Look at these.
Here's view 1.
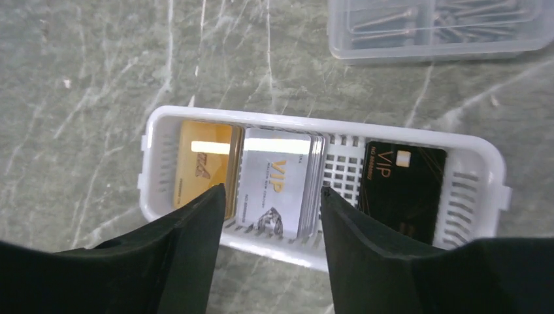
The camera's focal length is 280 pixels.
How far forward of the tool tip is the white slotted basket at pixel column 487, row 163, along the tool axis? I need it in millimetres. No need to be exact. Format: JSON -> {"estimate_mm": 29}
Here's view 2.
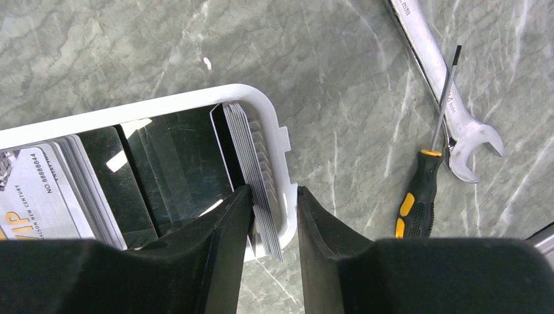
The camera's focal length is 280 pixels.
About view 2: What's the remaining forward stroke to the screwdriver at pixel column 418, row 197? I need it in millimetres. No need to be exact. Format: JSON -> {"estimate_mm": 33}
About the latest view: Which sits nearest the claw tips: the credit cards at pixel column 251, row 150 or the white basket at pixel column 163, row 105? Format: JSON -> {"estimate": "credit cards"}
